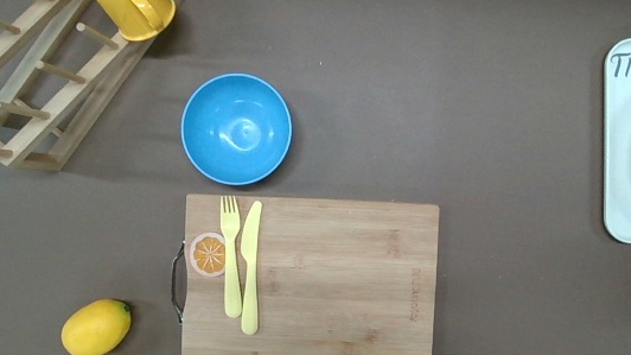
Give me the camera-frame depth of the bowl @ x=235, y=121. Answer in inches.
Depth: 23.1 inches.

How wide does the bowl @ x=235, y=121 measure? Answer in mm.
Around 133 millimeters, I'd say.

